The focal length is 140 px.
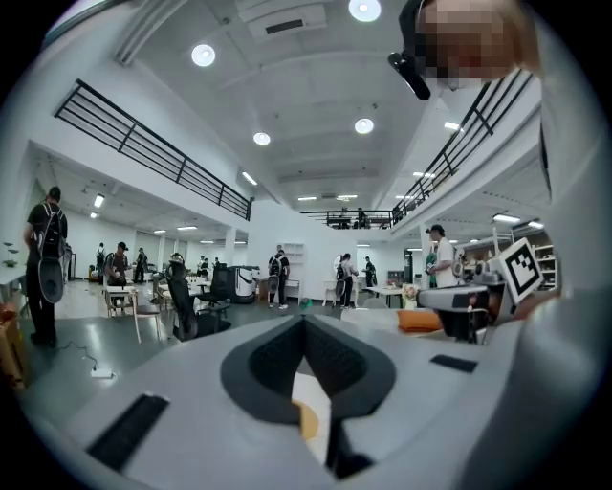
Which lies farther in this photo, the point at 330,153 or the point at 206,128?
the point at 330,153

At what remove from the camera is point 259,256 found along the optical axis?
195.27 inches

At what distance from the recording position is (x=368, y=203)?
9.006 meters

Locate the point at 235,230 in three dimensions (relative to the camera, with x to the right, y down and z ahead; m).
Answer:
(-2.355, -0.514, 4.652)

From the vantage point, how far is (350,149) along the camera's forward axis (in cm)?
530.5

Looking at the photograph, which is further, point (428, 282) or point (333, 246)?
point (333, 246)

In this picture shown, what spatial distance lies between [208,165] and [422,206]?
6081 mm

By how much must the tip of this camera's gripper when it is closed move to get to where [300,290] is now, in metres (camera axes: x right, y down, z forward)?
(-0.122, 1.295, 4.061)

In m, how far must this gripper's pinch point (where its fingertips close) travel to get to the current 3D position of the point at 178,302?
1.773

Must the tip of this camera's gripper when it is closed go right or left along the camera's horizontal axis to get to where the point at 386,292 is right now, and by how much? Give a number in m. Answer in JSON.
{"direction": "right", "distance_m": 1.427}

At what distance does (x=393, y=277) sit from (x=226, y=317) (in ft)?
22.270

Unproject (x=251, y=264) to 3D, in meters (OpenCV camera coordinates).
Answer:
(-1.928, 0.703, 4.995)

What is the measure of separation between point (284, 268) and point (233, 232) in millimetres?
2203

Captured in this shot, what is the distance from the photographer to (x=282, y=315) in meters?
3.063

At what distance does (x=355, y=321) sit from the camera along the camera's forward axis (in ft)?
3.492

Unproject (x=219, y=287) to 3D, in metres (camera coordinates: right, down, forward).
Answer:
(-1.726, 0.863, 2.623)

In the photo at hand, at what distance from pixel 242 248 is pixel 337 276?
5.608 meters

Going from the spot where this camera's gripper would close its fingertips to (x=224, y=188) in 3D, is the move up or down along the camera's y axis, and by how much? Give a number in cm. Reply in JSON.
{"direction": "up", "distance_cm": 194.2}

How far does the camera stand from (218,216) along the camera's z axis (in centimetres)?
387.0

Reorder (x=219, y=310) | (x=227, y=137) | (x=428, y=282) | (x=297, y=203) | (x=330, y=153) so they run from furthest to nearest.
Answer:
(x=297, y=203)
(x=330, y=153)
(x=227, y=137)
(x=428, y=282)
(x=219, y=310)

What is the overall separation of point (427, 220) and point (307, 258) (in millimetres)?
3619

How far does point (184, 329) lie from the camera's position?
1.030 metres

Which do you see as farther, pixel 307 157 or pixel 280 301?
pixel 307 157

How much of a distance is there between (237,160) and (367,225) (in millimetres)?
5927

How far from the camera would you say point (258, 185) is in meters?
7.176

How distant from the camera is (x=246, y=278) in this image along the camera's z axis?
3820 mm

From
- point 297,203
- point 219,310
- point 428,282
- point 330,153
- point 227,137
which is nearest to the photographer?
point 219,310
